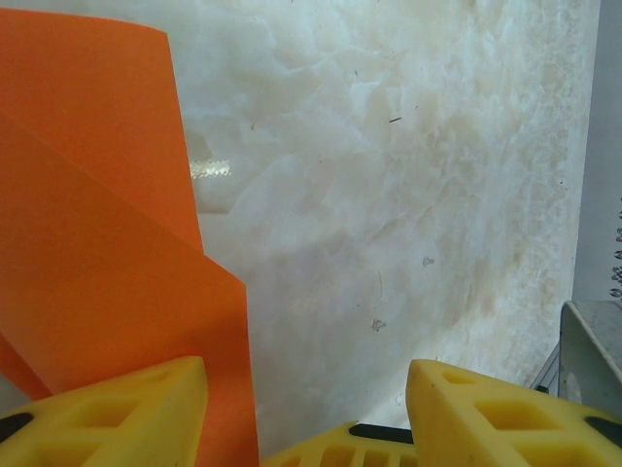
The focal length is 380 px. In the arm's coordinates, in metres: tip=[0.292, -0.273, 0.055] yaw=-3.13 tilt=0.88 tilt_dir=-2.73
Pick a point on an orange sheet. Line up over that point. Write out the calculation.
Orange sheet: at (111, 289)
Going straight down, the gripper lands at: (249, 349)
Offset right in the picture ≈ -0.036 m
Offset up in the picture ≈ 0.025 m
Picture right, in the arm's axes = (cos(yaw), sin(yaw)) = (cos(-3.13), sin(-3.13)) = (-1.000, -0.012)
Picture up, in the arm's axes = (-sin(yaw), cos(yaw)) = (0.012, -1.000)
Move = offset right × picture right + offset up × picture up = -0.036 × (-1.000, -0.012) + 0.025 × (0.012, -1.000) = (0.036, -0.025) m
Goal = tip + move = (0.292, -0.273) + (0.036, -0.025) = (0.328, -0.298) m
Length of the move = √(0.036² + (-0.025)²) = 0.044 m
Already lined up (within 0.02 m)? 0.044 ≥ 0.02, so no
